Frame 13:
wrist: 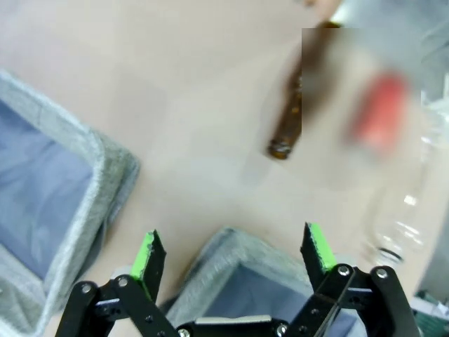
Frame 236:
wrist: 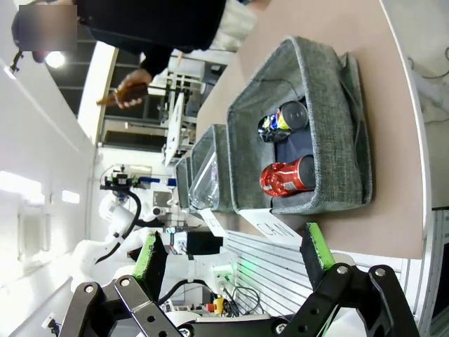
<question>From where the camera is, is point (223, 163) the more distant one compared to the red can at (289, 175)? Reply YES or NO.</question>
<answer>YES</answer>
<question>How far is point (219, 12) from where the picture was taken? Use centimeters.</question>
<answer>74.9 cm</answer>
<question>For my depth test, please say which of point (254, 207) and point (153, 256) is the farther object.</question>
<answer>point (254, 207)</answer>
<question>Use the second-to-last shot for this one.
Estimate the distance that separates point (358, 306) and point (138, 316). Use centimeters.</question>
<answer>8.8 cm</answer>
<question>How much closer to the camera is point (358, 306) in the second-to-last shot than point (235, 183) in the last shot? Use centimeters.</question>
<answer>41.1 cm</answer>
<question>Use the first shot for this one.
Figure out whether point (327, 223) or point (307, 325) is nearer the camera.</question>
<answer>point (307, 325)</answer>
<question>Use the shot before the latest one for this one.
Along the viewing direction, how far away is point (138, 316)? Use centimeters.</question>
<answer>7.6 cm</answer>
